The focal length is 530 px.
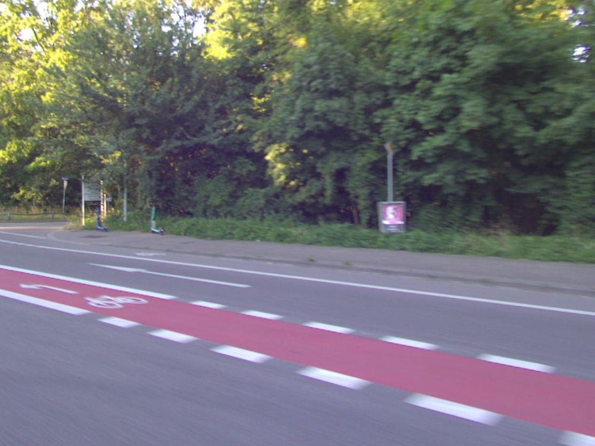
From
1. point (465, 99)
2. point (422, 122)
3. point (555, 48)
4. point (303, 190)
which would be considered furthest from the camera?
point (303, 190)

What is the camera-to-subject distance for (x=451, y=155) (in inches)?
638

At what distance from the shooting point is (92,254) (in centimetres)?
1492

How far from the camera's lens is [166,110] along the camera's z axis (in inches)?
771

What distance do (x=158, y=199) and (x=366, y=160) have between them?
9.91 meters

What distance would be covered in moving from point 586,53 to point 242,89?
12.3 meters

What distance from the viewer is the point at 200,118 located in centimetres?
2128

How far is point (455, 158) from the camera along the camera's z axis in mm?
15175

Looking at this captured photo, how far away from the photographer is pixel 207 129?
2020cm

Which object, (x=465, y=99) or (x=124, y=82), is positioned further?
(x=124, y=82)

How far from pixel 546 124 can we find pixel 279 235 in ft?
27.5

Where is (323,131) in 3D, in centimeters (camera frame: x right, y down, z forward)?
(83, -301, 1802)

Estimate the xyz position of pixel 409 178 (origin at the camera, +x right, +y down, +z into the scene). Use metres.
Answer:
(3.17, -1.28, 15.92)

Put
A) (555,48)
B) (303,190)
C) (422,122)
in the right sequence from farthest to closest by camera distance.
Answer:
(303,190)
(422,122)
(555,48)

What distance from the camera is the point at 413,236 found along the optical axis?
50.2 ft

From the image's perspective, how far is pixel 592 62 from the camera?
1363 cm

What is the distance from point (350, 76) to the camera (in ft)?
57.2

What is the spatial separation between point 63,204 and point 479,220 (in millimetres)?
32003

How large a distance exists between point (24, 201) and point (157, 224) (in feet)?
71.2

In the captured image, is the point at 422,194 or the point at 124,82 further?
the point at 124,82

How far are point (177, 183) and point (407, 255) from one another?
11.3 meters

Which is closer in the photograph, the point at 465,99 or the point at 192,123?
the point at 465,99

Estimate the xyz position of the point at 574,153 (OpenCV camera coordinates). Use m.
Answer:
(7.55, -1.89, 15.73)
